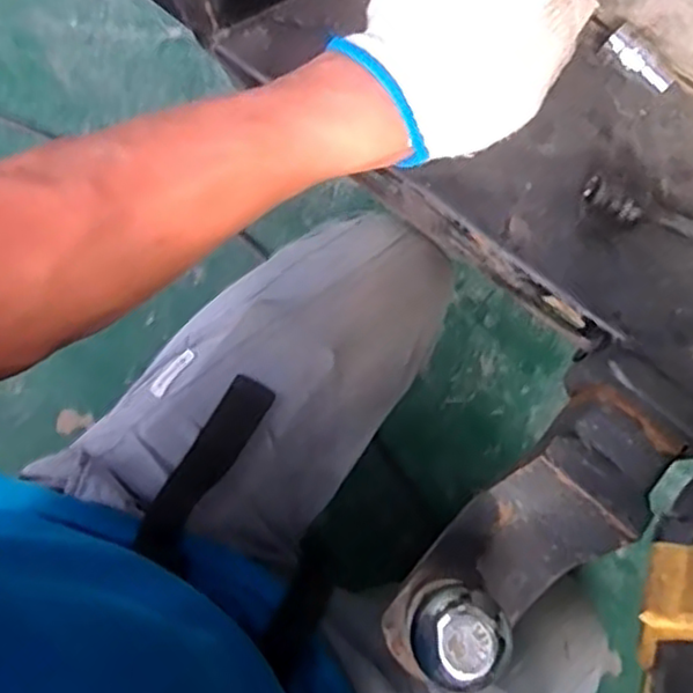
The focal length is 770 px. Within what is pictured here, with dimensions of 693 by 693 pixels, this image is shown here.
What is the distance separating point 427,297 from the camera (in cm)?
62.5

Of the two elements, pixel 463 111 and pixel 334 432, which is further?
pixel 334 432

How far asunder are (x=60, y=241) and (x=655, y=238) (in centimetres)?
28.0

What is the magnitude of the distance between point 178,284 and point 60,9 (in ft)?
1.291

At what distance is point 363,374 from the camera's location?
0.599 m

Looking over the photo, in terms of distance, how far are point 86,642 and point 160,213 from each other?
0.208 meters

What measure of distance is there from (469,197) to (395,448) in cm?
53.6

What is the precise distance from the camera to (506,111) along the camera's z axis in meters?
0.348

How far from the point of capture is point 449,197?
0.388m

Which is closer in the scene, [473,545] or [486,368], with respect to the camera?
[473,545]

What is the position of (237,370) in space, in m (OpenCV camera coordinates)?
(-0.078, 0.017, 0.551)

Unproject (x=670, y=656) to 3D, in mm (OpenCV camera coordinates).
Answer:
(83, 79, 199)

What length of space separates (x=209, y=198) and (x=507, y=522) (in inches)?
9.39

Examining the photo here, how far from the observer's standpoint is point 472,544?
0.429 m

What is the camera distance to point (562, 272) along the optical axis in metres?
0.380

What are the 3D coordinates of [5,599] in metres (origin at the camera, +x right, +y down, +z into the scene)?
(-0.154, 0.114, 0.347)

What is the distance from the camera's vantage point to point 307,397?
0.557 m

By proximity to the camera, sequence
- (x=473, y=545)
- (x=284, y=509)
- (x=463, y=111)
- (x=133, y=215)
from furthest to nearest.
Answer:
(x=284, y=509) → (x=473, y=545) → (x=463, y=111) → (x=133, y=215)

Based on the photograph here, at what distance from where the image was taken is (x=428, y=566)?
0.431 metres

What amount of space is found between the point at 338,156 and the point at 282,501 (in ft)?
1.052

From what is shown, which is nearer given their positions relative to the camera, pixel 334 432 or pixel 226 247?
pixel 334 432

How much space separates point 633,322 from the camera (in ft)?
1.233

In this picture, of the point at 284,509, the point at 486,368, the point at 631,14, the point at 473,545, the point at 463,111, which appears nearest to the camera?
the point at 463,111
